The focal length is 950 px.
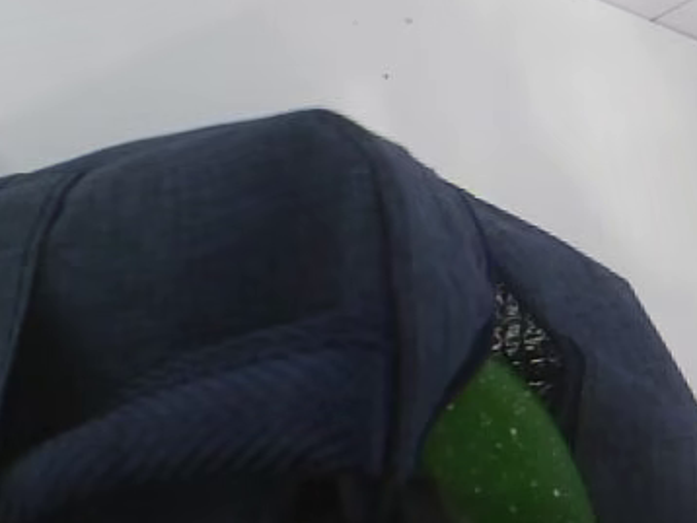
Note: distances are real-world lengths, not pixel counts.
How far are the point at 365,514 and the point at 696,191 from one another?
1.634ft

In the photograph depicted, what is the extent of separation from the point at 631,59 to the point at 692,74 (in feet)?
0.18

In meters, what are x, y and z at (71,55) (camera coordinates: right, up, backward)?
(-0.099, 0.073, -0.345)

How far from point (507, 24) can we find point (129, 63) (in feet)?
0.71

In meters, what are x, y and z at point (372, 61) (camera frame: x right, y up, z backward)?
(0.011, 0.089, -0.432)

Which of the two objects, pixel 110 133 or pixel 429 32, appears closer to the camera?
pixel 110 133

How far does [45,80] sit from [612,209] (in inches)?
11.83

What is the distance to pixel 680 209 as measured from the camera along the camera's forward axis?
0.54 metres

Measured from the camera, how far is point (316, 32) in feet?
1.37

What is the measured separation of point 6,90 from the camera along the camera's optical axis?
0.33 m

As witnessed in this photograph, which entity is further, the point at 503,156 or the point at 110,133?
the point at 503,156

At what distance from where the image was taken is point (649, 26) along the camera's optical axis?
571 mm

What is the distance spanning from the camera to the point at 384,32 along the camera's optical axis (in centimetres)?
44.1

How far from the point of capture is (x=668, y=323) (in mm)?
511

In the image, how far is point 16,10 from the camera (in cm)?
33.8

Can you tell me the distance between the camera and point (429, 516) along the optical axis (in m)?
0.11

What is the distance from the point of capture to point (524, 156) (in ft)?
1.56

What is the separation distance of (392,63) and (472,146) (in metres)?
0.06

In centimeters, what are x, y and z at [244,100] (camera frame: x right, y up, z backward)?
(-4.1, 6.4, -38.4)

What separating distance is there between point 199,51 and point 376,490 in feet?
0.97
